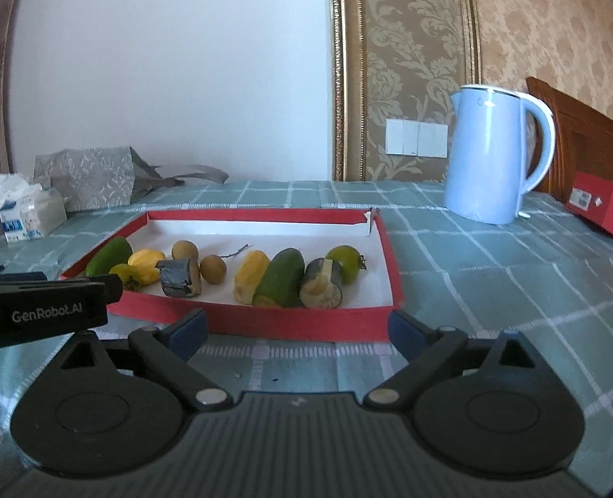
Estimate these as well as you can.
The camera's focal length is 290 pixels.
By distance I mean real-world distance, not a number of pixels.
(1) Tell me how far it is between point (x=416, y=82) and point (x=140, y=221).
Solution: approx. 0.674m
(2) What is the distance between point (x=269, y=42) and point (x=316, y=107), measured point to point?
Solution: approx. 0.225m
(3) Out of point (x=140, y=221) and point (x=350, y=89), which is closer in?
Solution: point (x=140, y=221)
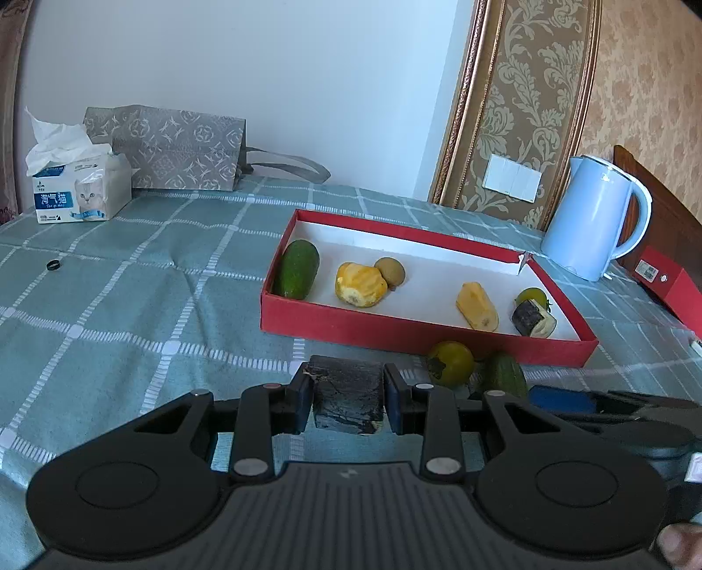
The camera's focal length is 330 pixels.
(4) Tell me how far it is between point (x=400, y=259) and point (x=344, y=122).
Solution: approx. 0.497m
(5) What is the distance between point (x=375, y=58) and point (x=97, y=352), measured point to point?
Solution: approx. 0.781m
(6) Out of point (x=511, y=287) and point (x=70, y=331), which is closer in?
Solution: point (x=70, y=331)
